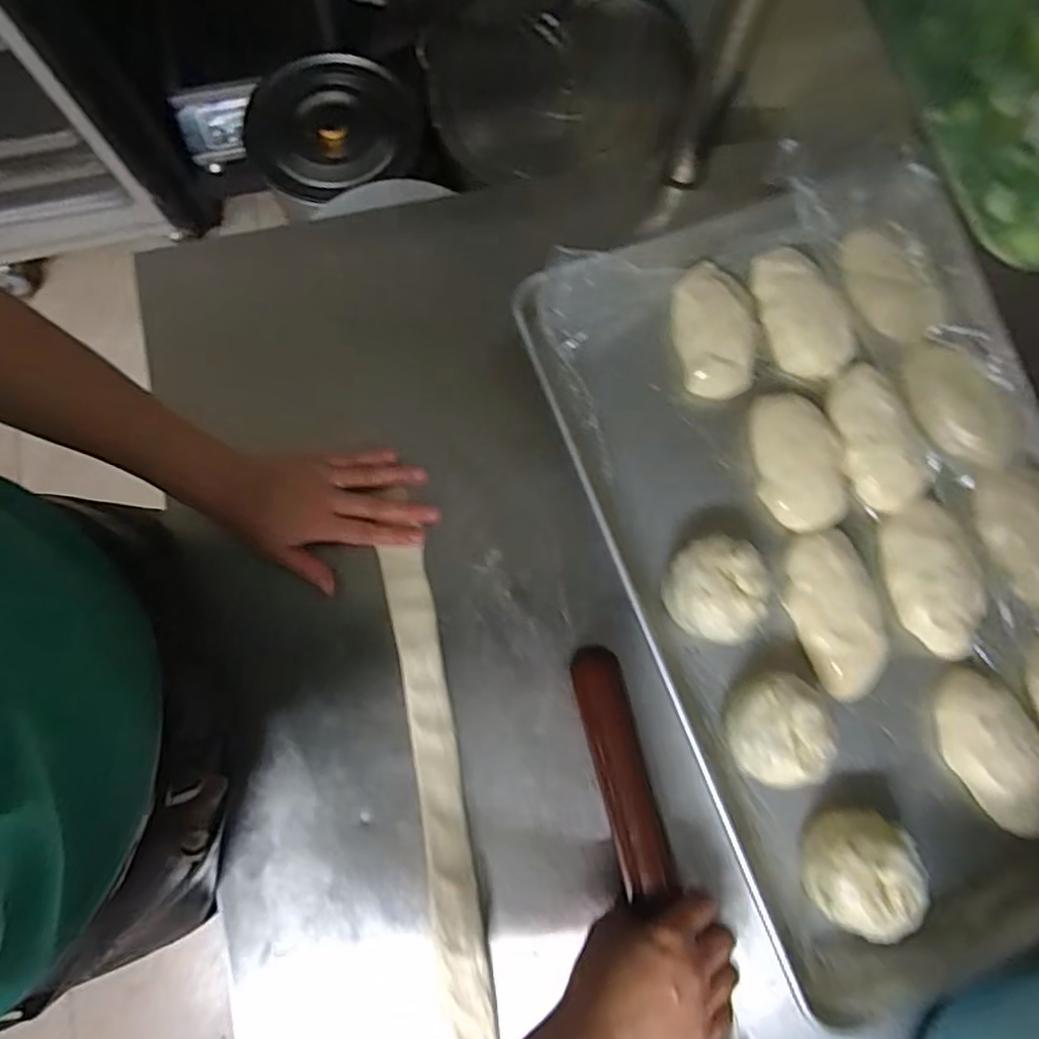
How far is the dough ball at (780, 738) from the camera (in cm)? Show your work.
Endpoints: (780, 671), (780, 789)
Physical size ≈ 8.9 cm
Apparent size = 789 − 671 = 118 px
Focal length ≈ 610 px
Distance = focal length × physical size / apparent size = 610 × 8.9 / 118 = 46.0 cm
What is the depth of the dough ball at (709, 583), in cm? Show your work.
Endpoints: (718, 533), (719, 644)
Physical size ≈ 8.8 cm
Apparent size = √((719 − 718)² + (644 − 533)²) = 111 px
Distance = focal length × physical size / apparent size = 610 × 8.8 / 111 = 48.4 cm
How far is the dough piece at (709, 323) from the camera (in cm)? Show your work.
Endpoints: (697, 263), (732, 399)
Physical size ≈ 12.1 cm
Apparent size = √((732 − 697)² + (399 − 263)²) = 140 px
Distance = focal length × physical size / apparent size = 610 × 12.1 / 140 = 52.7 cm
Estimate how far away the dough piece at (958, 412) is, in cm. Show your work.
Endpoints: (911, 346), (1007, 464)
Physical size ≈ 13.3 cm
Apparent size = √((1007 − 911)² + (464 − 346)²) = 152 px
Distance = focal length × physical size / apparent size = 610 × 13.3 / 152 = 53.4 cm
